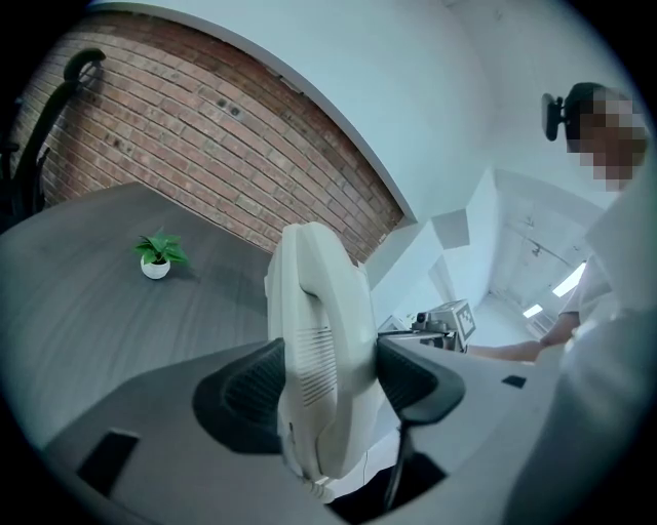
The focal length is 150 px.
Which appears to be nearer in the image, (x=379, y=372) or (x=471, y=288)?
(x=379, y=372)

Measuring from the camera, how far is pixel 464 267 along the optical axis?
148.8 centimetres

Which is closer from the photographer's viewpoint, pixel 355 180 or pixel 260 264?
pixel 260 264

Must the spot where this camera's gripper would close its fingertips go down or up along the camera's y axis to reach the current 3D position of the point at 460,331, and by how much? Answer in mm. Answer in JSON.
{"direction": "down", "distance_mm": 62}

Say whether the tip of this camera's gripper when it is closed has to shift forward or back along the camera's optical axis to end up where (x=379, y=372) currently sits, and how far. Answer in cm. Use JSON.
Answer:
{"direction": "back", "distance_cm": 2.9}

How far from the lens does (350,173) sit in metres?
0.711

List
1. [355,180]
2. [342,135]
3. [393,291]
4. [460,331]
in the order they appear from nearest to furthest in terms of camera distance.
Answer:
[460,331]
[342,135]
[355,180]
[393,291]

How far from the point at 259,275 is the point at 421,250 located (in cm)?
94.7

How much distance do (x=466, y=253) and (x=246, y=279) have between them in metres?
1.971

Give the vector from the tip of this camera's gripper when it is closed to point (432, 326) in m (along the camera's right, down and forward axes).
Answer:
(0.176, 0.060, 0.123)

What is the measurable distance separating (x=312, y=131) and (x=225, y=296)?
71.5 cm

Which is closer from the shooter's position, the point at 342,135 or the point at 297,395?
the point at 297,395

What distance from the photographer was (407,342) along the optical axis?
3.03 inches

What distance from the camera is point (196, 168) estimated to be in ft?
1.469

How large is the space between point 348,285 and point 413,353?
0.051 meters

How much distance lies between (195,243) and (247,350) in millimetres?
516

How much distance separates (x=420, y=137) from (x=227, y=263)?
1.027 metres

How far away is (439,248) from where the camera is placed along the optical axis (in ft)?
3.286

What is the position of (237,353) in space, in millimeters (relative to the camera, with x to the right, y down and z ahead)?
(-43, 42, 60)

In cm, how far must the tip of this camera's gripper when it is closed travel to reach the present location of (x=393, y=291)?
100.3

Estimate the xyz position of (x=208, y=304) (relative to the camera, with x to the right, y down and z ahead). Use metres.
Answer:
(-0.264, 0.091, 0.284)

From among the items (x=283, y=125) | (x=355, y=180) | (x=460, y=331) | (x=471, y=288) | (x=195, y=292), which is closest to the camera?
(x=460, y=331)

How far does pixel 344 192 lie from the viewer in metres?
0.750

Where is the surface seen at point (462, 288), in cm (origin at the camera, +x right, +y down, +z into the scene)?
(197.4, 38.2, 185.4)

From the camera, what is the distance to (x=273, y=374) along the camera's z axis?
7.0cm

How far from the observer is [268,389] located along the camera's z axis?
6.5 cm

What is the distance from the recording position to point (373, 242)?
3.251ft
